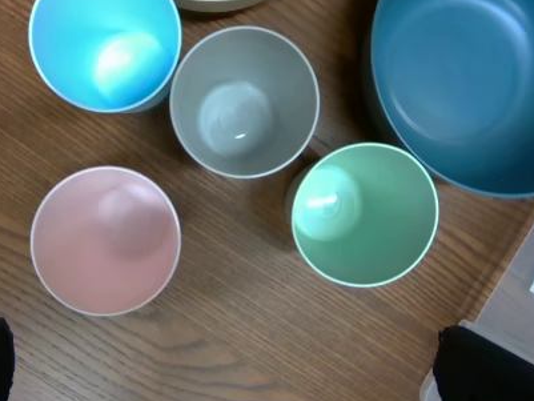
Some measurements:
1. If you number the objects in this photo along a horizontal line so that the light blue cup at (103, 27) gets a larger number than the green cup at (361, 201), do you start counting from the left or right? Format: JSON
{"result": "right"}
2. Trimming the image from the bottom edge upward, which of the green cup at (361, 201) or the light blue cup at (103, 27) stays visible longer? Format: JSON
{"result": "the light blue cup"}
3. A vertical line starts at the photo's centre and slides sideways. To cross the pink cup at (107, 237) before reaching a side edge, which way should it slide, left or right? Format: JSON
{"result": "left"}
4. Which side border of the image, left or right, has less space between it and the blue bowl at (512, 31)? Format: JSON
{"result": "right"}
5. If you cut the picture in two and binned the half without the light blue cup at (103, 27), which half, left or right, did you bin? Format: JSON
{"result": "right"}
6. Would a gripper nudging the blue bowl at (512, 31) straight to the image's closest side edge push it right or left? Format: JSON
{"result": "right"}
